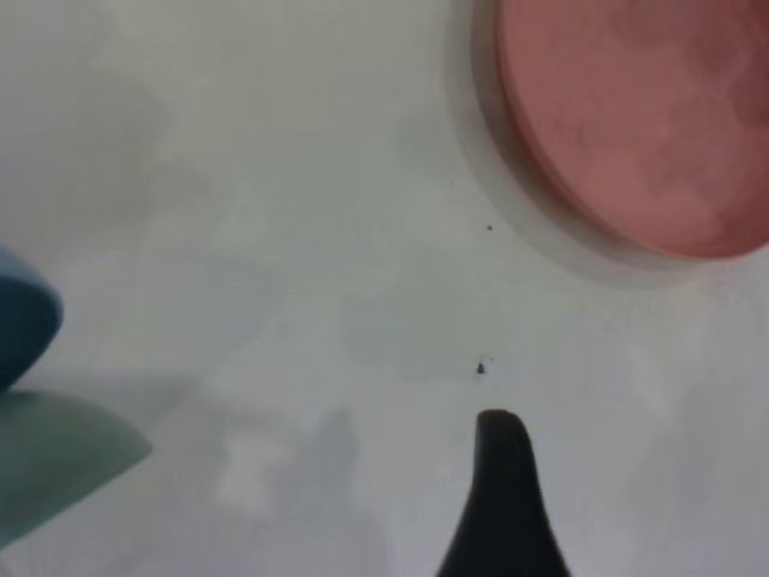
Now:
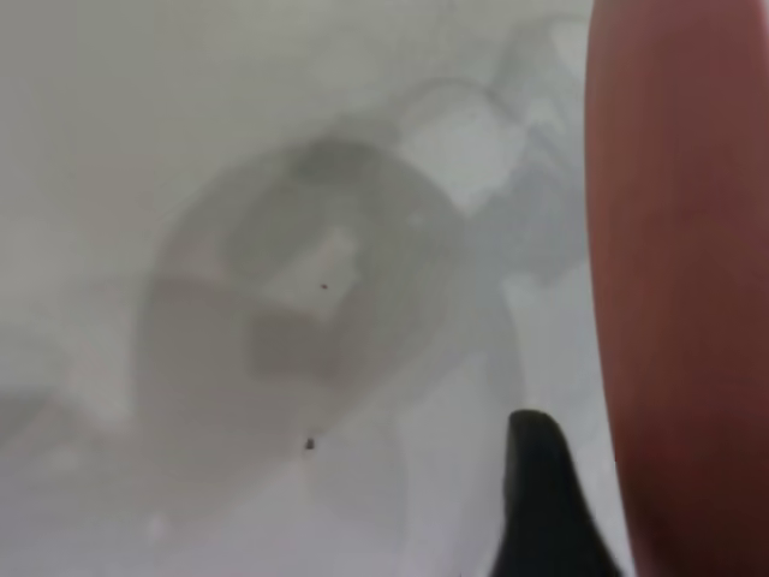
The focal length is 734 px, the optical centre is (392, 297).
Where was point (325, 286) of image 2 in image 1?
[490, 233]
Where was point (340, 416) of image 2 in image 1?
[505, 352]
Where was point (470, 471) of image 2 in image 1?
[627, 411]
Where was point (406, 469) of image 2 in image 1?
[566, 404]
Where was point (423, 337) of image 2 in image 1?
[581, 283]
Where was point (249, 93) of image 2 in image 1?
[422, 56]
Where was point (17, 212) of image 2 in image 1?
[237, 164]
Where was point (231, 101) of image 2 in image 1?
[406, 65]
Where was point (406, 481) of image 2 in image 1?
[566, 415]
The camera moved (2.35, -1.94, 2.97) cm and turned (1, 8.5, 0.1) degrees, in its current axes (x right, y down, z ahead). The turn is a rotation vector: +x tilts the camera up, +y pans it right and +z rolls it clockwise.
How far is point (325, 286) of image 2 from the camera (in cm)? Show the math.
Same point in image 1: (490, 233)
Lens distortion: small
Corrected for the turn = (490, 233) rotated by (-1, -8.5, -0.1) degrees = (380, 246)
Parallax in x = 380 - 325 = 55 px
Pixels from centre = 380 - 392 = -12 px
Depth = (focal length * move right - pixels from centre * move ahead) / parallax = (734 * 2.35 - (-12) * 2.97) / 55 = (1724.9 - (-35.64)) / 55 = 1760.54 / 55 = 32.0 cm
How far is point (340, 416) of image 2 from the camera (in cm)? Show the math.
Same point in image 1: (505, 352)
Lens distortion: small
Corrected for the turn = (505, 352) rotated by (-1, -8.5, -0.1) degrees = (395, 364)
Parallax in x = 395 - 340 = 55 px
Pixels from centre = 395 - 392 = 3 px
Depth = (focal length * move right - pixels from centre * move ahead) / parallax = (734 * 2.35 - 3 * 2.97) / 55 = (1724.9 - 8.91) / 55 = 1715.99 / 55 = 31.2 cm
